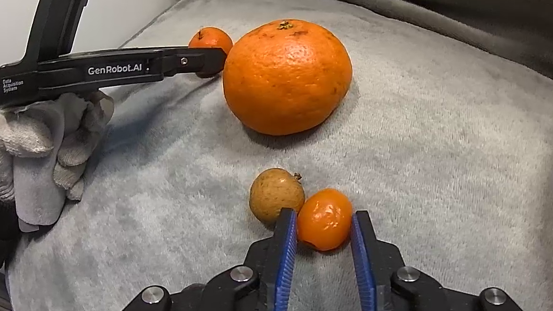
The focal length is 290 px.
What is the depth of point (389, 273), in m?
0.081
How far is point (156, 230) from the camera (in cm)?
14.6
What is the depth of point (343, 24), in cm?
22.8
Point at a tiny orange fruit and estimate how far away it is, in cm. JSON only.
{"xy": [324, 218], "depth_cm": 11.9}
